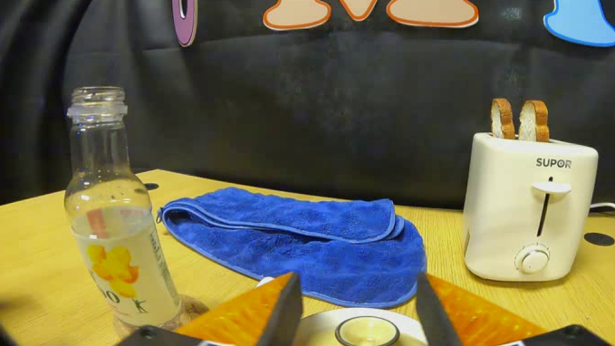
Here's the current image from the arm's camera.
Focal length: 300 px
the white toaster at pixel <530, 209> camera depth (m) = 0.213
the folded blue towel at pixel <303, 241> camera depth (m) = 0.367
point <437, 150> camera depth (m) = 0.464
